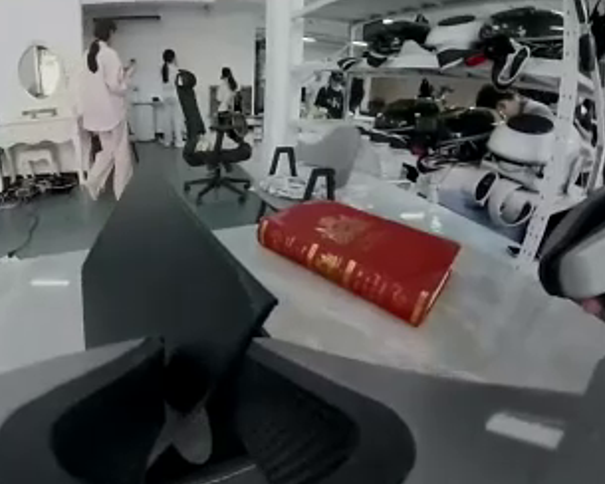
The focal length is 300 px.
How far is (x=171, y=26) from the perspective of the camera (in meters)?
3.859

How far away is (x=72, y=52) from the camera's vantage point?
2048 mm

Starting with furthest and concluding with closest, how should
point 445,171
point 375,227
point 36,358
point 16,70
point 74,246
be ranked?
point 16,70, point 74,246, point 445,171, point 375,227, point 36,358

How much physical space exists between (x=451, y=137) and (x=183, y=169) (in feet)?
9.787

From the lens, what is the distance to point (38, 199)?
2.083 metres

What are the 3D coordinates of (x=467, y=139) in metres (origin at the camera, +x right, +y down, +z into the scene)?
(0.748, -0.417, 1.296)

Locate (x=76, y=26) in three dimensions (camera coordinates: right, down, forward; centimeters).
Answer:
(-216.9, -222.2, 195.5)

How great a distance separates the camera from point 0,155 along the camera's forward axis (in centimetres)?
194.3

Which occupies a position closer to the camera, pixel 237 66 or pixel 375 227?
pixel 375 227

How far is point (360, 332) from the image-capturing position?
373 millimetres

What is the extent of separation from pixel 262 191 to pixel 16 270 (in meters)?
1.413

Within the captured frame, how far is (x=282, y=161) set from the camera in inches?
78.91

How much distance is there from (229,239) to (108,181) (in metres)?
2.924

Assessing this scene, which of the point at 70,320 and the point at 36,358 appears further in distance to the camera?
the point at 70,320

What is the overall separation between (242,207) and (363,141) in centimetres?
130.0

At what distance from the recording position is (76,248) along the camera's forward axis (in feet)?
5.203

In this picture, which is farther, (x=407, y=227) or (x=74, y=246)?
(x=74, y=246)

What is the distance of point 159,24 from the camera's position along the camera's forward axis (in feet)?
12.333

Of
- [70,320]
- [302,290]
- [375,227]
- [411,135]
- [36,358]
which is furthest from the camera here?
[411,135]

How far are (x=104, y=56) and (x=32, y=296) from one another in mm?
2324

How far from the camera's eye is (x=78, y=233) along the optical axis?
1746mm

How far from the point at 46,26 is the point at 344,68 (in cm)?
303.2

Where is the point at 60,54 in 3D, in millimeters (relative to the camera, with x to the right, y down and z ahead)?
(-2365, -1931, 1990)
